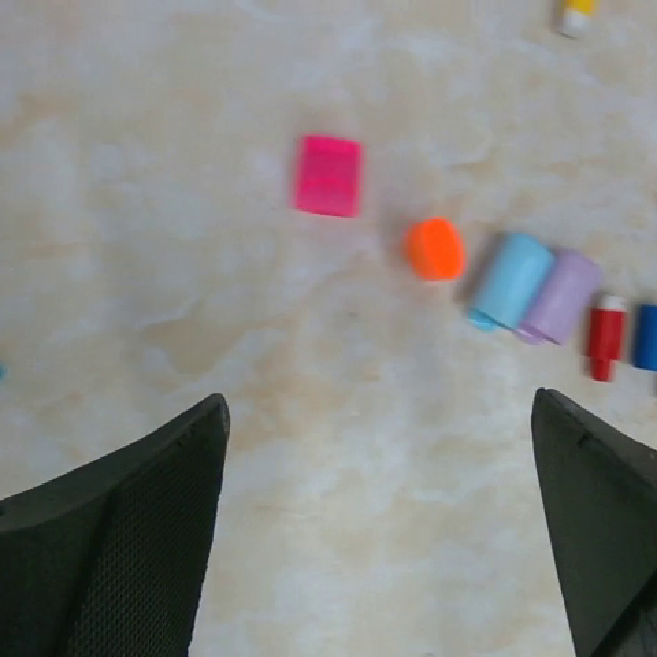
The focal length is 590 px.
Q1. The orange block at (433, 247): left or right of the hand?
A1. Right

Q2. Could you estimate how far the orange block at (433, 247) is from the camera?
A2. 9.4 inches

